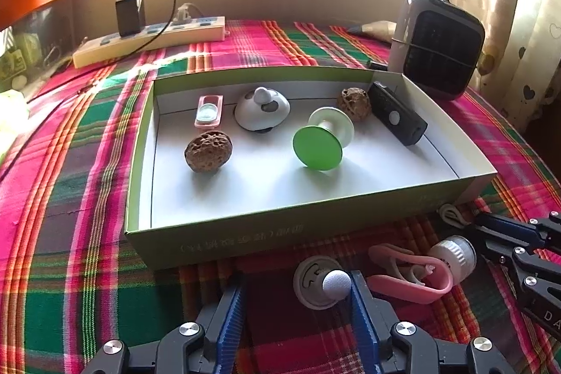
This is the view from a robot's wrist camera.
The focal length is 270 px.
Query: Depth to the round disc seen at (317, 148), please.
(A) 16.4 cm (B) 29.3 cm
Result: A
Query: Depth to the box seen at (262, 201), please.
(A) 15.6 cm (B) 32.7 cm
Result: A
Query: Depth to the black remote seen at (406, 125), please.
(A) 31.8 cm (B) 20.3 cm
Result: B
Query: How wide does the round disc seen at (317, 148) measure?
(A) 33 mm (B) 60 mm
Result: A
